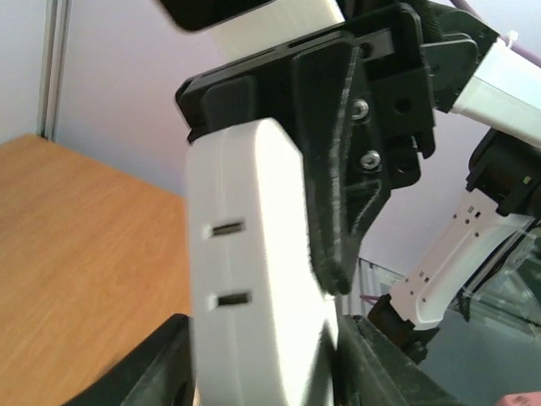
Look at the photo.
Input: Can you tell how much farther the camera is from the point at 186,49 than from the point at 529,156, in m? Use a full sentence.
Output: The front-to-back separation from the point at 529,156 back to the point at 186,49 is 0.329 meters.
Input: Can you tell how much farther the camera is from the point at 483,370 than from the point at 102,273, in m? Use a full sentence.
Output: The front-to-back separation from the point at 102,273 back to the point at 483,370 is 0.159 meters.
Input: Can you tell how much farther the camera is from the point at 435,362 than from the point at 145,378, in m? Use a full sentence.
Output: The front-to-back separation from the point at 145,378 back to the point at 435,362 is 0.616 meters.
Input: Estimate the camera's range to the point at 309,383. In m, please. Use a full sentence.
Output: The z-distance from the camera to the point at 309,383 is 0.073 meters.
Input: Distance from the point at 309,383 to the point at 186,49, in m? Use a full sentence.
Output: In the real scene, the point at 186,49 and the point at 309,383 are separated by 0.744 meters, point to point.
Input: How distant is the point at 435,362 from the point at 145,378, in m? Use a full sentence.
Output: The direct distance between the point at 145,378 and the point at 435,362 works out to 0.742 meters.
